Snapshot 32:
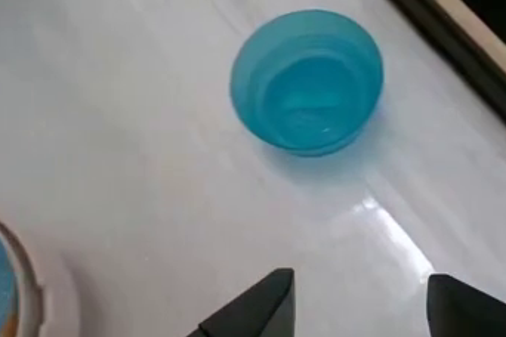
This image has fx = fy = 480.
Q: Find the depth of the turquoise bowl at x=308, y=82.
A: That's 16.2 in.
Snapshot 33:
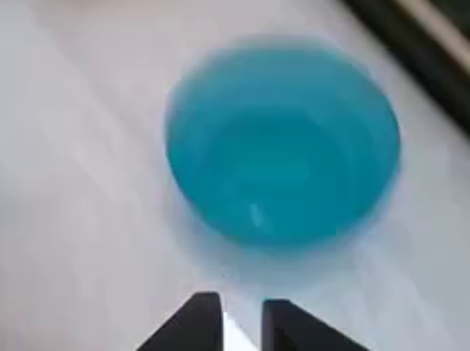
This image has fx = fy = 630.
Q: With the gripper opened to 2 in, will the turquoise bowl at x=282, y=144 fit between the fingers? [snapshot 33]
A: no
